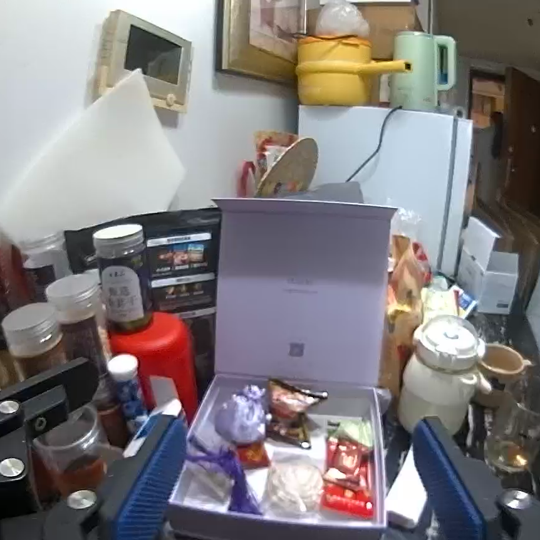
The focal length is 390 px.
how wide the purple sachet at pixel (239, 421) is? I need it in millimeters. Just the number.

62

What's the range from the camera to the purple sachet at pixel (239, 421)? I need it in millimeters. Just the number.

426

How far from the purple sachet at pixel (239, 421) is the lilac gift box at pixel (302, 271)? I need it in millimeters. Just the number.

203

